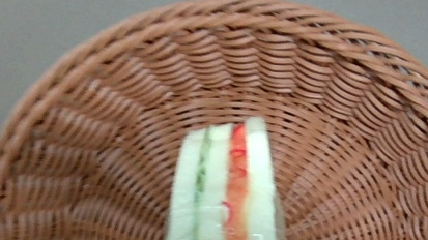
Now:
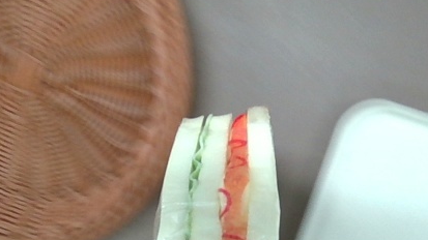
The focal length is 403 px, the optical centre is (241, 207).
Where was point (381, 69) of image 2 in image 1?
out of view
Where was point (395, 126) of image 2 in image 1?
out of view
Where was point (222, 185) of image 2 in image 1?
moved
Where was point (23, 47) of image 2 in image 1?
hidden
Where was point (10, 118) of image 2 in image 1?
out of view
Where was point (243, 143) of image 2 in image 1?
moved
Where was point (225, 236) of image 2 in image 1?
moved
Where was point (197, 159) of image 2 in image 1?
moved
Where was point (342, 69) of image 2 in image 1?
out of view
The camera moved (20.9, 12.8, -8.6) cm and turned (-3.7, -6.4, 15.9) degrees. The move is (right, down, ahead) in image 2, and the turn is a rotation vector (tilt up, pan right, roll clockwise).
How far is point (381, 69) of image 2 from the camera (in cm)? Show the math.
In image 1: out of view, so can't triangulate
Estimated depth ≈ 32.3 cm
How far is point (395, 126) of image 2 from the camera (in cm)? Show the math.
In image 1: out of view, so can't triangulate
Estimated depth ≈ 33.0 cm
